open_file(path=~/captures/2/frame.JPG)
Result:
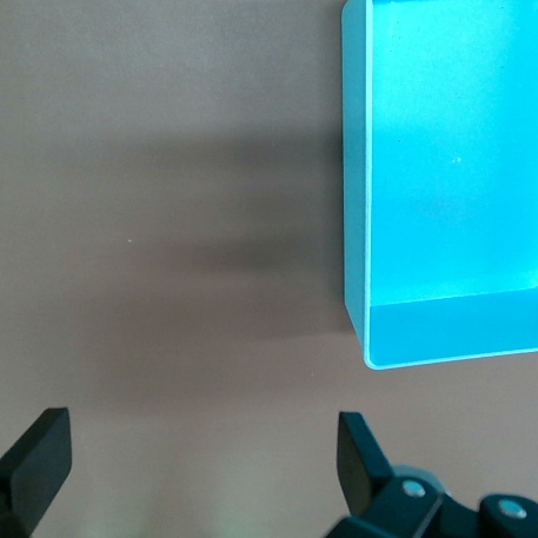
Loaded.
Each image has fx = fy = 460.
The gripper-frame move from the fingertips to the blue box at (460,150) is two hundred thirty-three millimetres right, one hundred thirty-two millimetres up and two hundred ninety-seven millimetres forward.
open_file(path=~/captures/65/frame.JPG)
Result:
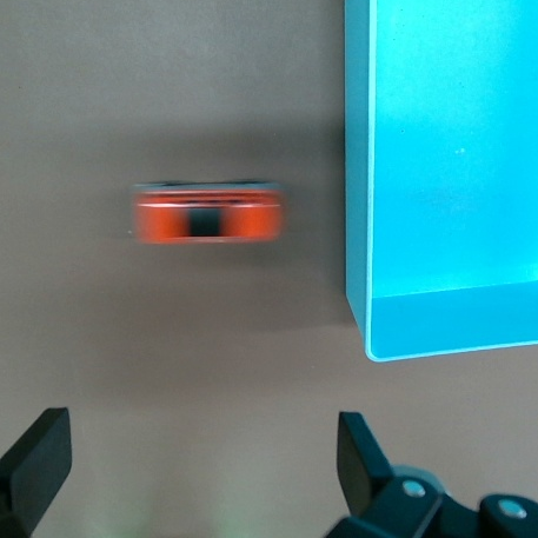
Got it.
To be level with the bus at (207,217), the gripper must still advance two hundred fifty-nine millimetres.
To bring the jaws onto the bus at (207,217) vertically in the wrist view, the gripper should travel sixty-seven millimetres up.
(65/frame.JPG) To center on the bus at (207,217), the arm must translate left.
